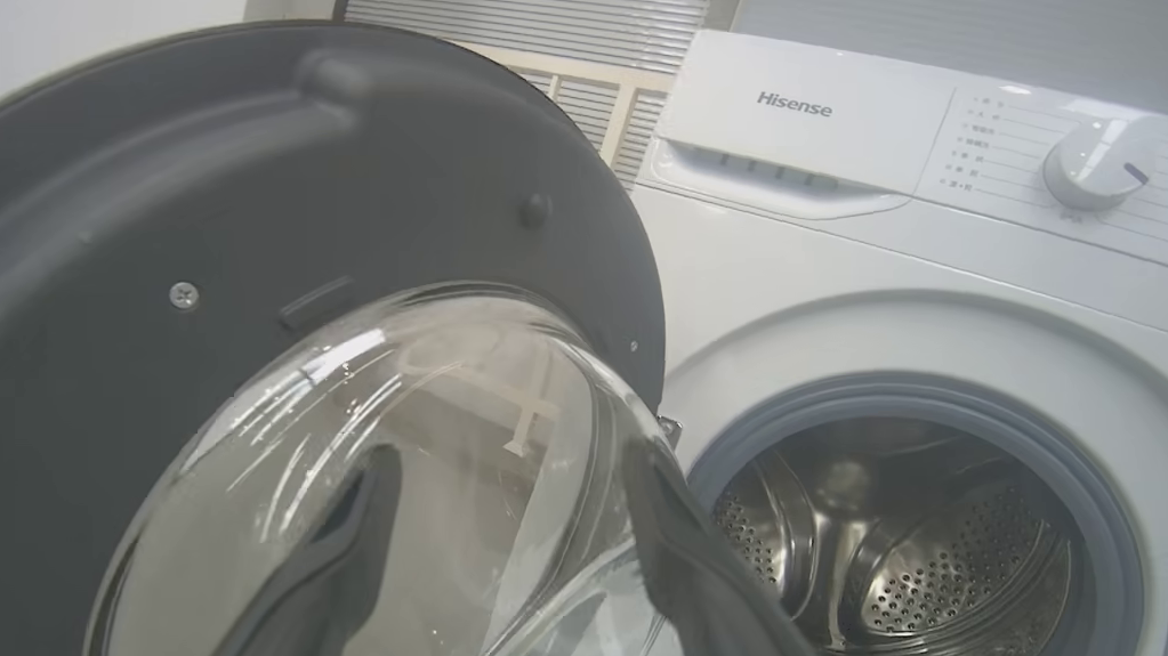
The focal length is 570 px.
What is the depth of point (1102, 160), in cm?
34.7
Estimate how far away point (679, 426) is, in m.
0.45
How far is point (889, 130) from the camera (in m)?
0.40
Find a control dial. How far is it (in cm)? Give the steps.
Location: (1102, 160)
Opposite edges: (1077, 128), (1127, 197)
Size in pixels = √((1127 - 1077)² + (197 - 128)²) = 85 px
Actual size ≈ 5.5 cm
Distance = focal length · actual size / size in pixels = 570 · 5.5 / 85 = 36.9 cm
